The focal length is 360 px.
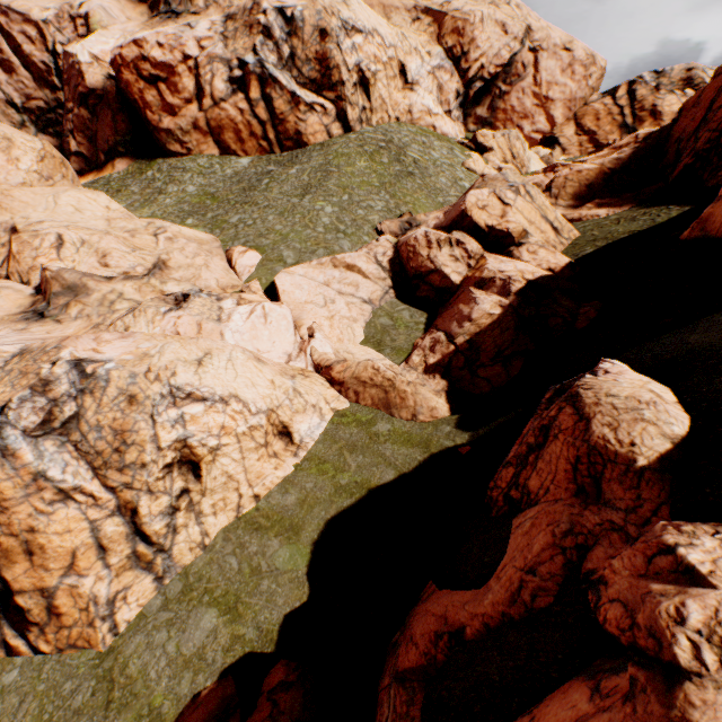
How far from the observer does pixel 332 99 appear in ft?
139

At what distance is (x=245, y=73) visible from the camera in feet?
129

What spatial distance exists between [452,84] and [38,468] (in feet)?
215

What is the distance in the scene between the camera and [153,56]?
3909cm

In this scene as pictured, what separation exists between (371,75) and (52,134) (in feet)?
159

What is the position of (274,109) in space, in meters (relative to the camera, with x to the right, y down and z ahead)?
(-9.82, -28.57, 41.09)

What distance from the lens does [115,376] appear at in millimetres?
12867

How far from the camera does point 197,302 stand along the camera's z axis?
1919 centimetres

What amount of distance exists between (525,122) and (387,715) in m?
73.0

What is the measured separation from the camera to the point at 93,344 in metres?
13.9

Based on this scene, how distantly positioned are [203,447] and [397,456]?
26.8ft

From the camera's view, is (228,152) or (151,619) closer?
(151,619)

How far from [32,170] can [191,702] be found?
144 ft

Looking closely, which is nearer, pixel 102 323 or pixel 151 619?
pixel 151 619

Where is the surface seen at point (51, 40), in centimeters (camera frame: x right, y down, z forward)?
(-4187, -4340, 4881)

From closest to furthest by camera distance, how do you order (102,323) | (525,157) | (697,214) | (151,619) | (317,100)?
(151,619), (102,323), (697,214), (317,100), (525,157)

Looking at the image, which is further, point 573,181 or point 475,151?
point 475,151

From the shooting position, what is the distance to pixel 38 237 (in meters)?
23.0

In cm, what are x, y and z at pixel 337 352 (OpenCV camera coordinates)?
(-139, -51, 2173)

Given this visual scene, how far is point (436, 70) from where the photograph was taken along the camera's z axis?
52375mm

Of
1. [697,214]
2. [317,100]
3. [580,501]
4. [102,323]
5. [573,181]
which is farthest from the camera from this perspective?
[317,100]

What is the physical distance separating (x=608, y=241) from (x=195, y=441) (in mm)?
29069

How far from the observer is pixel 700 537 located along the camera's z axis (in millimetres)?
4891
